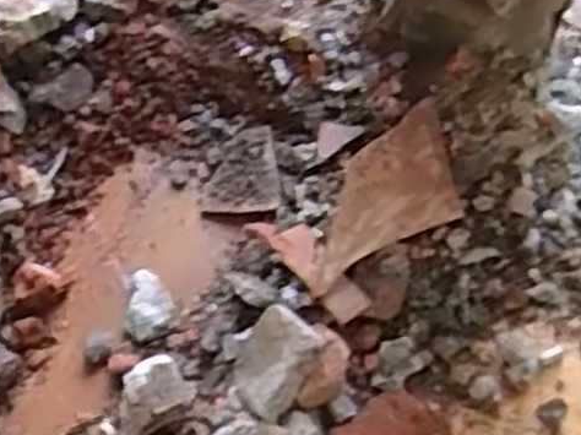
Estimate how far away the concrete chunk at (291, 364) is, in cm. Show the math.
Opposite edges: (320, 325), (267, 423)
Physical span ≈ 10.0 cm
Apparent span = √((320 - 267)² + (423 - 325)²) = 111 px
Focal length ≈ 960 px
Depth = focal length × physical span / apparent span = 960 × 10.0 / 111 = 86.5 cm
